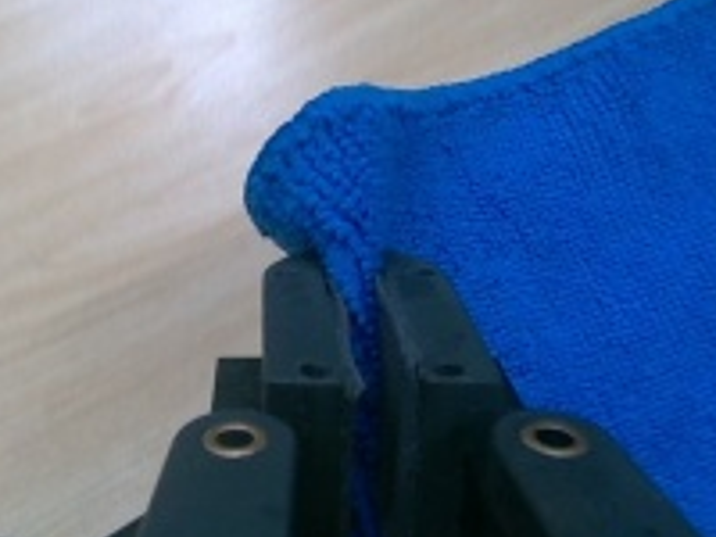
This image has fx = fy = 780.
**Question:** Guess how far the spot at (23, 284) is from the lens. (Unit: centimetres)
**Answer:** Somewhere near 19.7 cm.

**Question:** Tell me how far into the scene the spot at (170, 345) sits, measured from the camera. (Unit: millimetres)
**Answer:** Estimated at 188 mm.

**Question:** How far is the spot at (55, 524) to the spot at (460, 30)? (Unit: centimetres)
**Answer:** It comes to 20.7 cm.

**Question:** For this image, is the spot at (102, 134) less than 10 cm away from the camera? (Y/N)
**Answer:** N

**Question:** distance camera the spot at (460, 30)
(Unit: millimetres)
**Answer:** The depth is 277 mm.

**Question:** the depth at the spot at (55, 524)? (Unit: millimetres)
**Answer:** Roughly 158 mm from the viewpoint.

